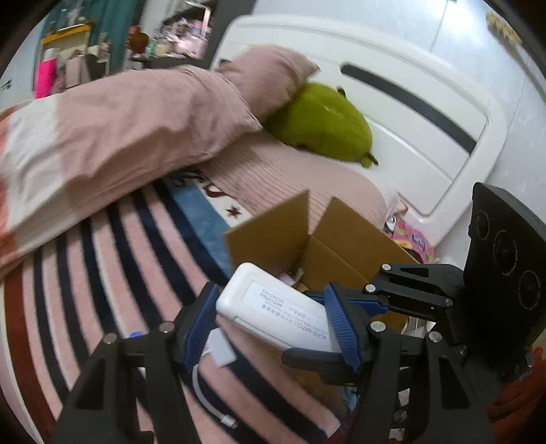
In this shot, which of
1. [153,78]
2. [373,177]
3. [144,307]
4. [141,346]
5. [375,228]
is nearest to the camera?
[141,346]

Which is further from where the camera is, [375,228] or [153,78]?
[153,78]

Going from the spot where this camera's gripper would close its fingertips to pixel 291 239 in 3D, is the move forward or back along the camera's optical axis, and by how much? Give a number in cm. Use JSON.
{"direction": "forward", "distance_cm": 13.7}

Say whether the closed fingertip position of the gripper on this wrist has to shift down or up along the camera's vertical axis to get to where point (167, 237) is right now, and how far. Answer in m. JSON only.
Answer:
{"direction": "up", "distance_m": 0.024}

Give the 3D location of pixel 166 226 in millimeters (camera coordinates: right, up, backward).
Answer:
(-206, 10, -373)

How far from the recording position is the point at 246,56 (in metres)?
0.386

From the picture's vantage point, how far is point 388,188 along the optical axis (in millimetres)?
536

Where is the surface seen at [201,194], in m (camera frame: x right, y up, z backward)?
(-0.161, 0.084, -0.459)

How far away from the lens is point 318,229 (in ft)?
0.933

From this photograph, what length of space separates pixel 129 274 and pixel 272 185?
1.079ft

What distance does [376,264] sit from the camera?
0.245 metres

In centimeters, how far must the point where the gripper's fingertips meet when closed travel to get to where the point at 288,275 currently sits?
20.3

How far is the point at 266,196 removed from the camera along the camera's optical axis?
43.2cm

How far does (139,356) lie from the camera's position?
59mm

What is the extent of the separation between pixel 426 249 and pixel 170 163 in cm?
68.3

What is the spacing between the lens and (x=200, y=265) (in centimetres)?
33.9

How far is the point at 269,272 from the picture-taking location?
277 millimetres

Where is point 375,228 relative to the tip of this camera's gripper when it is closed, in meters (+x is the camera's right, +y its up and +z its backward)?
(0.126, 0.038, -0.101)

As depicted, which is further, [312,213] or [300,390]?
[312,213]

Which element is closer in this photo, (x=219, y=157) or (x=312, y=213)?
(x=312, y=213)

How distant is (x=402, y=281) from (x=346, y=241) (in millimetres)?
143

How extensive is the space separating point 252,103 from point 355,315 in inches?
18.91

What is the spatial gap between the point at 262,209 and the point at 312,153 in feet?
0.926

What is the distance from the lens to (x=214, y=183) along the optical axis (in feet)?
1.589

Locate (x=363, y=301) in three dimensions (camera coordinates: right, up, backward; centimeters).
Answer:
(5.5, -4.2, -11.3)

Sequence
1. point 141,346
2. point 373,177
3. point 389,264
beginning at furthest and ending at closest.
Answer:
point 373,177
point 389,264
point 141,346

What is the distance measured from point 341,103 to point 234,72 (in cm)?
31.2
